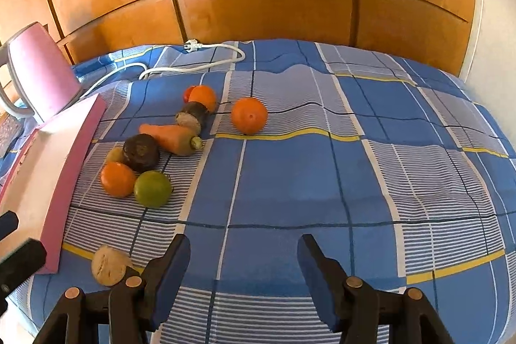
[request] In a per-half count of items, which half's total, right or left, does the carrot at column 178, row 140 not add to?
[reply] Right.
[request] Suppose the robot wants the carrot dead centre in its view. Should it rotate the camera left or right?
[reply] Left.
[request] Were the photo reflected across its vertical midline, where would the green fruit at column 152, row 189 end up, right or left?
[reply] Right.
